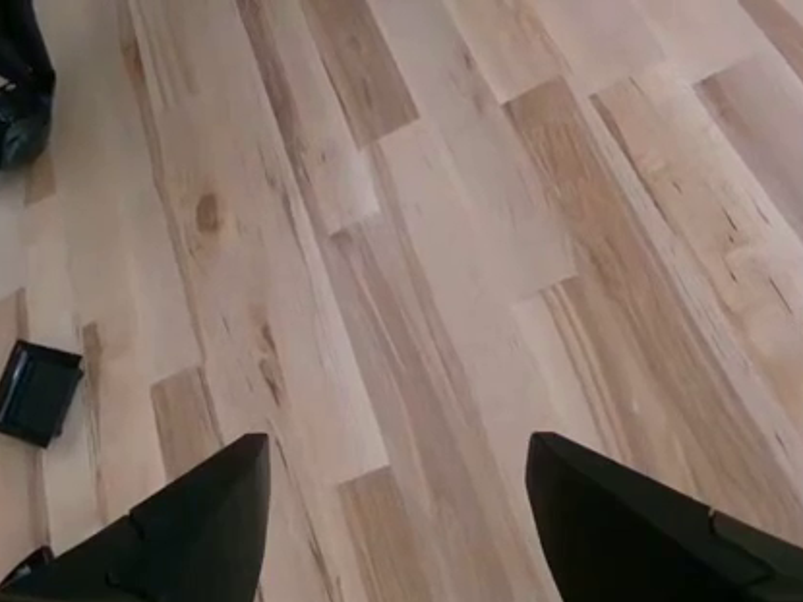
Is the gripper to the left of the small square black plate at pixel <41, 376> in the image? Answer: No
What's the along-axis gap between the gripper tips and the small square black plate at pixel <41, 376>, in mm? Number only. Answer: 281
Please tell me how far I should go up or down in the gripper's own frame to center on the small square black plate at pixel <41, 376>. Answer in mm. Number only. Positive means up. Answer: -106
